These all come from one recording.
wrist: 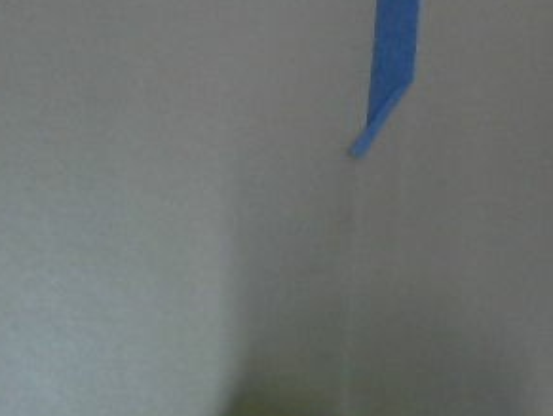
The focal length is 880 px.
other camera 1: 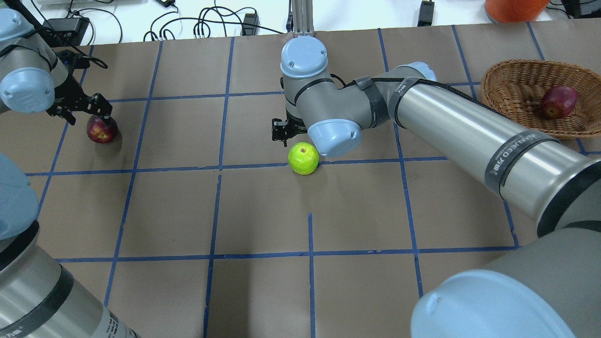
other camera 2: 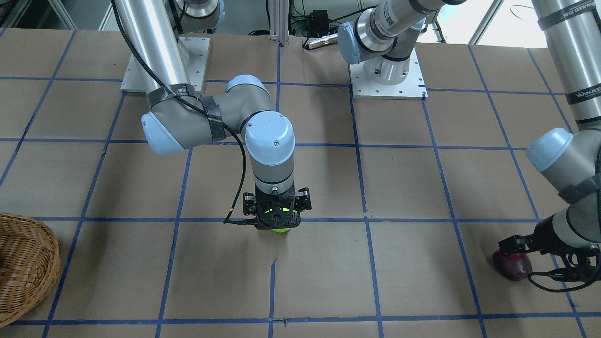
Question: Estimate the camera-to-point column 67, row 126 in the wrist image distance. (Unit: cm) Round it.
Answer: 21 cm

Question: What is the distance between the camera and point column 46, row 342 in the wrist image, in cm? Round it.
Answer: 21 cm

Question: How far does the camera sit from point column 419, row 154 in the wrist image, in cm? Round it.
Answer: 21 cm

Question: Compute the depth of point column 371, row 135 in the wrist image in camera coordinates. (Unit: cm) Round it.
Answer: 21 cm

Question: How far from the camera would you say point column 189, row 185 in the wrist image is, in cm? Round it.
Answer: 21 cm

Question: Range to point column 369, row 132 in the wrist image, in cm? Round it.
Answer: 21 cm

